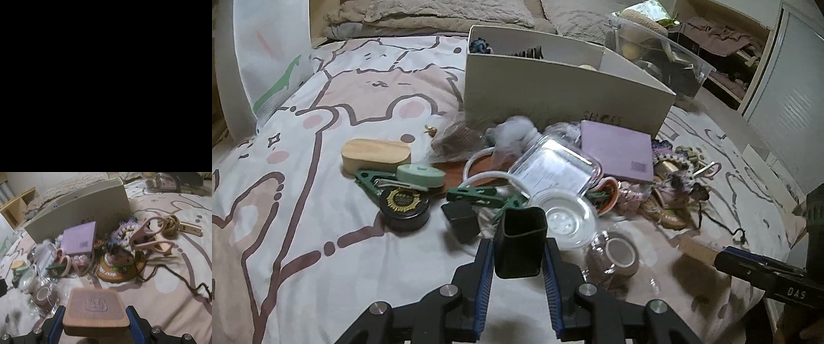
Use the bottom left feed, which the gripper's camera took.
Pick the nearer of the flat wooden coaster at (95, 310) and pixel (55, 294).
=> flat wooden coaster at (95, 310)
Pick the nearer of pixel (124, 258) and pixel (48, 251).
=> pixel (124, 258)
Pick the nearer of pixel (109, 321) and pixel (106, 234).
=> pixel (109, 321)
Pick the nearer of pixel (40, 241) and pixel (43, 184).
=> pixel (40, 241)
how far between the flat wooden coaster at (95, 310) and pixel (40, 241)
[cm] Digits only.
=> 32.3
